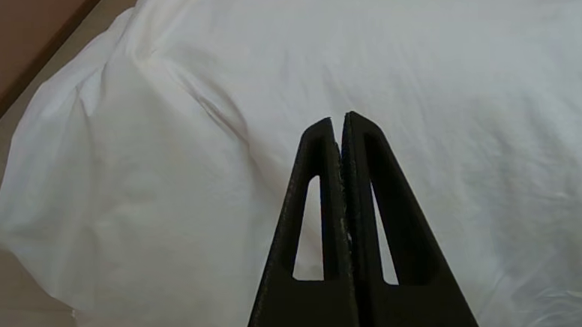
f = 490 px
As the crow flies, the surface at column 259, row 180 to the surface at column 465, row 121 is 18.6 centimeters.
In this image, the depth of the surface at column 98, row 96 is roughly 42.6 centimeters.
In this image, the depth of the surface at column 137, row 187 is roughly 44.3 centimeters.
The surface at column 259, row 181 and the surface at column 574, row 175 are 27.2 centimeters apart.
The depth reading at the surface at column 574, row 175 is 40.8 centimeters.
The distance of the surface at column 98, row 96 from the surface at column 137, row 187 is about 8.8 centimeters.
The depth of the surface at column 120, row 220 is 45.7 centimeters.
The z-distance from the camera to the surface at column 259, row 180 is 43.8 centimeters.
